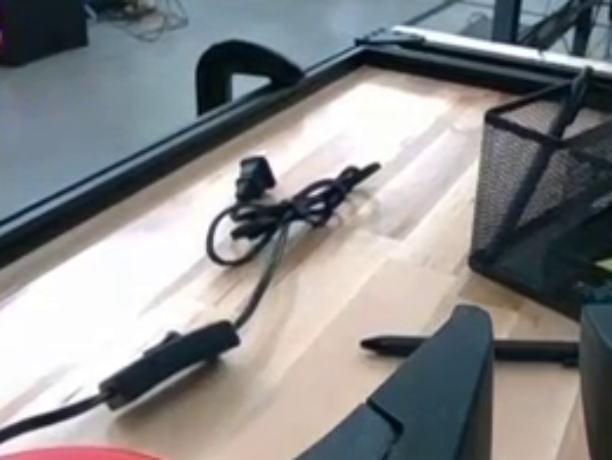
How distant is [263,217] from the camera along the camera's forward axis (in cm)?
48.6

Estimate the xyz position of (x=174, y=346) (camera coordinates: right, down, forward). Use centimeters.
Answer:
(-5.5, 5.1, 35.9)

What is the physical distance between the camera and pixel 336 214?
51.2cm

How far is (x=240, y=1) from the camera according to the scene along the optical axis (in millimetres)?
3852

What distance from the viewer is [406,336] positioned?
386mm

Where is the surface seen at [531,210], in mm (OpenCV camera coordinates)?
(134, -12, 439)

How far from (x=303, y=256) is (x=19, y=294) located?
0.15 m

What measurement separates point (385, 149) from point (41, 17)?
3072 millimetres

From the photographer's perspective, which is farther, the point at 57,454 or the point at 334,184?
the point at 334,184

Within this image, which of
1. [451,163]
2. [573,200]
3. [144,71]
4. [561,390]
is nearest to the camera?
[561,390]

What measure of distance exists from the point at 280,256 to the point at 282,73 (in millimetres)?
286

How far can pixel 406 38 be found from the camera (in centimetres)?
83.6

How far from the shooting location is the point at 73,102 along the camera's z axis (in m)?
2.98

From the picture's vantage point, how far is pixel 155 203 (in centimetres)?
52.8

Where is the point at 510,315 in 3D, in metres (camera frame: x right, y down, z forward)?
(0.111, 0.047, 0.404)

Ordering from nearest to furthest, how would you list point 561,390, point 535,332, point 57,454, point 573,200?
point 57,454 < point 561,390 < point 535,332 < point 573,200

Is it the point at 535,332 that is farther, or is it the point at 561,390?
the point at 535,332

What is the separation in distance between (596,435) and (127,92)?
3.09 m

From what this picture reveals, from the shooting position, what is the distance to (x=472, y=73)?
0.75 meters

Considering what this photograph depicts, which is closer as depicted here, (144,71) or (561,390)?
(561,390)

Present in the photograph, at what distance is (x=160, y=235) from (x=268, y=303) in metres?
0.10

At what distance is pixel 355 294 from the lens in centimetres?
42.9

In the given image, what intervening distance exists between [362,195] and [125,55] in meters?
3.13
